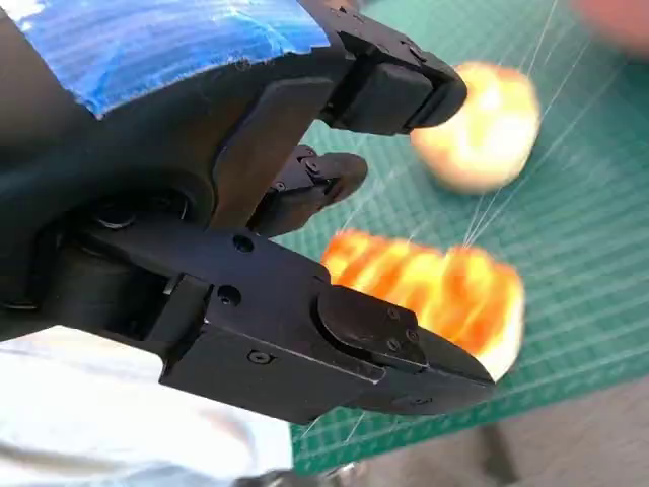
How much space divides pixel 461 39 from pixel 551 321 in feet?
0.863

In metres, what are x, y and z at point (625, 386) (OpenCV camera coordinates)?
(0.132, 0.061, 0.172)

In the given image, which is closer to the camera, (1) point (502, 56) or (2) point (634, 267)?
(2) point (634, 267)

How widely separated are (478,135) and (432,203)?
56 mm

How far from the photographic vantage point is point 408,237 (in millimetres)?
267

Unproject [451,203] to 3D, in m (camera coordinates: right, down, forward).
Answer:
(0.086, -0.028, 0.265)

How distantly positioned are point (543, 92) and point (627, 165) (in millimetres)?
84

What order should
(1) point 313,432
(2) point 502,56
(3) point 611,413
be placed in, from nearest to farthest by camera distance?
(3) point 611,413, (1) point 313,432, (2) point 502,56

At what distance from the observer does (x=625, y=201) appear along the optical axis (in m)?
0.212

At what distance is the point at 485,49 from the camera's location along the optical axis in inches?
12.81

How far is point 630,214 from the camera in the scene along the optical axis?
8.15 inches

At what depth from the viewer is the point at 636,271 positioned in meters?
0.193

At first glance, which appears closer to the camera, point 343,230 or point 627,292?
point 627,292

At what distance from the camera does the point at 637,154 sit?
221 mm

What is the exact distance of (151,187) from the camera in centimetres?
6.3

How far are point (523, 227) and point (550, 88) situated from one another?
4.49 inches

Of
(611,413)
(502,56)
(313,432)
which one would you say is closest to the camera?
(611,413)

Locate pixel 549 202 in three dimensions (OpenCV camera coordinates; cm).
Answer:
(13.3, -2.6, 23.3)

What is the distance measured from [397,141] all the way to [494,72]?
0.304 ft

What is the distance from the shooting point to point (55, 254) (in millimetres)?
58

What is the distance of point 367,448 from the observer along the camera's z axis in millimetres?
212

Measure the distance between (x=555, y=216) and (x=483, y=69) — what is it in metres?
0.101

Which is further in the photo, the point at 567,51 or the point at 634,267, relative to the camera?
the point at 567,51
